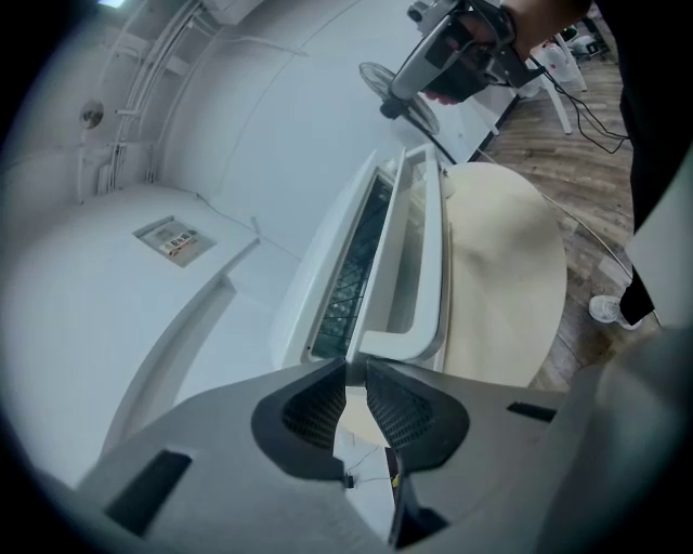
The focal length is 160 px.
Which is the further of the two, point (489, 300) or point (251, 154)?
point (251, 154)

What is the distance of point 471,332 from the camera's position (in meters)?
0.25

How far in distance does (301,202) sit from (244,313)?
44.81 inches

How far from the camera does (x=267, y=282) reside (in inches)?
49.56

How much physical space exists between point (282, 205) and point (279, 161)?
0.42 m

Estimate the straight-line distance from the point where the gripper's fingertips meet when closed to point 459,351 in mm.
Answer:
248

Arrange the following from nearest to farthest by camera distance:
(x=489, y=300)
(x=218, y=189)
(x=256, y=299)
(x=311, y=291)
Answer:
(x=311, y=291), (x=489, y=300), (x=256, y=299), (x=218, y=189)

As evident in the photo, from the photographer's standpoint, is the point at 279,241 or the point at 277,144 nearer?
the point at 277,144

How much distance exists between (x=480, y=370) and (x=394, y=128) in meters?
1.86

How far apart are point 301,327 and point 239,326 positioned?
108.5cm

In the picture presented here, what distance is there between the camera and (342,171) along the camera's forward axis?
4.592 ft

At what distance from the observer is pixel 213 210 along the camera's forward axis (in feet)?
4.55

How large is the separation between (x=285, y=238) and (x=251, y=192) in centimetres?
59.6

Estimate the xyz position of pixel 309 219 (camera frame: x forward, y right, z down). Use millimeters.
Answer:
(1598, -434, -592)

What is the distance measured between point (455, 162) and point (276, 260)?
1.96m

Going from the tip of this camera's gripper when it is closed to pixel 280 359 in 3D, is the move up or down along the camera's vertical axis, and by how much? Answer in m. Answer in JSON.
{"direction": "down", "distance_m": 0.023}

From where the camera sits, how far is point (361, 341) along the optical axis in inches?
4.21

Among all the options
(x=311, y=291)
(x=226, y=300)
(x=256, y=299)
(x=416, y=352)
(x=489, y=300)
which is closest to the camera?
(x=416, y=352)

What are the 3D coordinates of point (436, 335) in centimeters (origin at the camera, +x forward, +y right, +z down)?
(8.5, 4.9, 3.4)

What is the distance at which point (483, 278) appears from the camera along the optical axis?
0.27 metres

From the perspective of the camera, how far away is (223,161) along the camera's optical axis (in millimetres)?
1187

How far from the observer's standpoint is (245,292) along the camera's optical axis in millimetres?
1132

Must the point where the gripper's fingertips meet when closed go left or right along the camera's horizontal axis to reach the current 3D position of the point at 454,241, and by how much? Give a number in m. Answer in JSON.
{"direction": "right", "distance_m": 0.253}

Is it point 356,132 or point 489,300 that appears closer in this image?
point 489,300

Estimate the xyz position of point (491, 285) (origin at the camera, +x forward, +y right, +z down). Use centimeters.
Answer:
(25.1, 25.9, 1.6)

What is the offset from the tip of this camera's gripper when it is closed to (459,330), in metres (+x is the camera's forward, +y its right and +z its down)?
(0.159, 0.196, 0.048)

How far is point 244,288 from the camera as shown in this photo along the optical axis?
1.12 meters
